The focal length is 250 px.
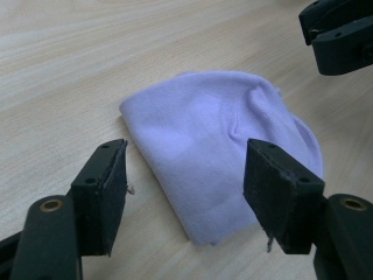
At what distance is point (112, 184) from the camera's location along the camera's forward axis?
0.254ft

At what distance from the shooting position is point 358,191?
0.576 feet

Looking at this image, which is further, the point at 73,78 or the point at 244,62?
the point at 244,62

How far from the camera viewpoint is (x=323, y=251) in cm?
6.8

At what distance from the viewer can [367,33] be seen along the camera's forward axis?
13.0 centimetres

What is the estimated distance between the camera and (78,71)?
0.15 meters

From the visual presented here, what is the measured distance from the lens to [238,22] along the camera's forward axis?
21.2 centimetres

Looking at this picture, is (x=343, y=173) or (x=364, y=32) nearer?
(x=364, y=32)

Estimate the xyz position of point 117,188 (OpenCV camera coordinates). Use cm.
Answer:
(-2.4, 1.6, 8.5)

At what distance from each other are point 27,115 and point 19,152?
0.81 inches

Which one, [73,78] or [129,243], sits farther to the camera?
[73,78]

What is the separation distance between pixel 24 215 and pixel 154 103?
81mm

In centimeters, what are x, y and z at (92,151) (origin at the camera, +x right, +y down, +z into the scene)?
(-4.9, 0.6, 12.9)

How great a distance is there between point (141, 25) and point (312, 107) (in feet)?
0.46

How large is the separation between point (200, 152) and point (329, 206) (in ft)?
0.22

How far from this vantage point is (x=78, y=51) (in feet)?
0.50

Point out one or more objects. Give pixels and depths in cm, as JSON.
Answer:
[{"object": "cloth", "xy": [217, 158], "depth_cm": 11.7}]

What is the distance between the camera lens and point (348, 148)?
0.622 feet
